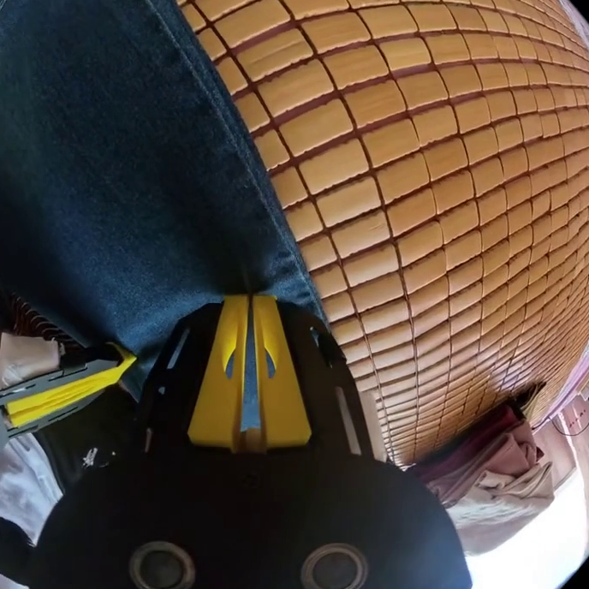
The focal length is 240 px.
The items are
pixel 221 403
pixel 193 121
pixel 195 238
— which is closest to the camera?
pixel 221 403

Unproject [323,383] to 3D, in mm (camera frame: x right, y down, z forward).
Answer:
(10, 29, 75)

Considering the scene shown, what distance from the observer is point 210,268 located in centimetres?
13.7

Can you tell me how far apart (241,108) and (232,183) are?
0.05 metres

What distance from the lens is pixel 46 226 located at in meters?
0.10

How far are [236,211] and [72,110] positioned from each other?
116mm

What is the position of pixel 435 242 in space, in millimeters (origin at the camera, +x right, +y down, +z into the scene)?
(105, -37, 162)

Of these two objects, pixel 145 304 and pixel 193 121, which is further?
pixel 145 304

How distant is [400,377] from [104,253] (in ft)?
0.90

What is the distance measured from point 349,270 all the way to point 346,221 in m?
0.03

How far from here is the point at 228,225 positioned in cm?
12.5

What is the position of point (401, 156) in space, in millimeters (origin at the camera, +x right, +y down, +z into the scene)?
(69, -84, 129)

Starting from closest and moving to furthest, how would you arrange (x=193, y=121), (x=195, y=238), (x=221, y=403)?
(x=221, y=403), (x=193, y=121), (x=195, y=238)

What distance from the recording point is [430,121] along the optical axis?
0.12 meters

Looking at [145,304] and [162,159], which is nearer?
[162,159]

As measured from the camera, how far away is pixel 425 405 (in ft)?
0.86

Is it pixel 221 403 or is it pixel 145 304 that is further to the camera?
pixel 145 304

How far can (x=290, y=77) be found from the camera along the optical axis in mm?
100

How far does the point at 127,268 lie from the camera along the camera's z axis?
0.13 meters

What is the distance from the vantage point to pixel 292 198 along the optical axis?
5.32 inches

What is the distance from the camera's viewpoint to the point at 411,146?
0.13 metres

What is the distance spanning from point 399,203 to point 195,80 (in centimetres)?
13.7

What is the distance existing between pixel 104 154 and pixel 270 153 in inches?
3.70
